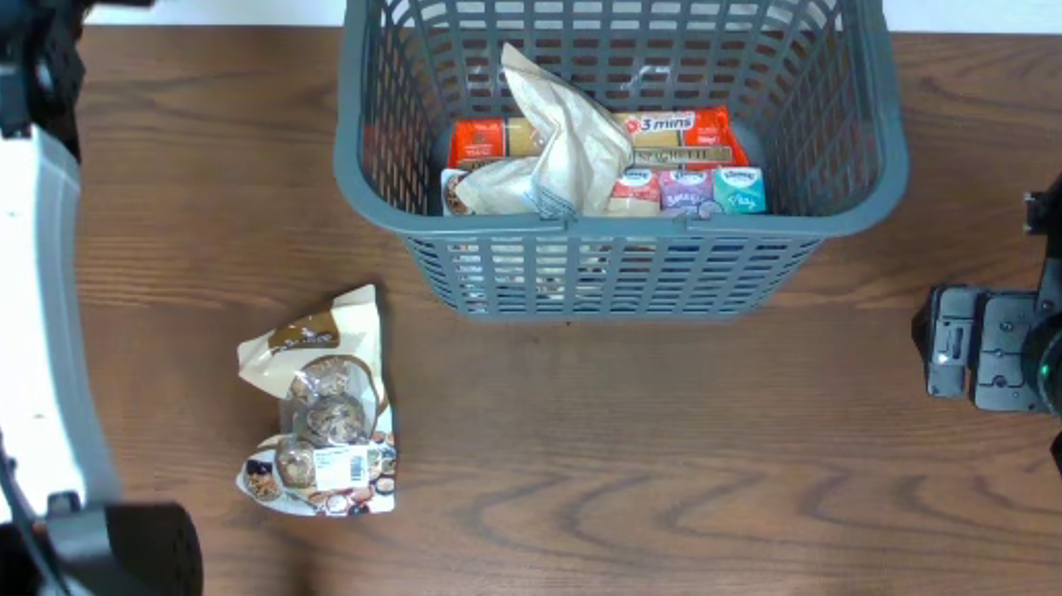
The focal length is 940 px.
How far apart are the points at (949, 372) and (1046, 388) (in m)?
0.078
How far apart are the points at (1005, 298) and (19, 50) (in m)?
0.518
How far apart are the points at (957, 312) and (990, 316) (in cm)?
2.4
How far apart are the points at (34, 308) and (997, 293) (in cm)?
49.4
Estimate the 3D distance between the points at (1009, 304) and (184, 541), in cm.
46.8
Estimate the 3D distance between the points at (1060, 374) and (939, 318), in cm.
9.6
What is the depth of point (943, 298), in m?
0.543
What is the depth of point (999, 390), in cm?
52.8
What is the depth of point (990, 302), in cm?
51.9
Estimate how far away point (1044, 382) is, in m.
0.484
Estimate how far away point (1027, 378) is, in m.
0.515
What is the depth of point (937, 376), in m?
0.559
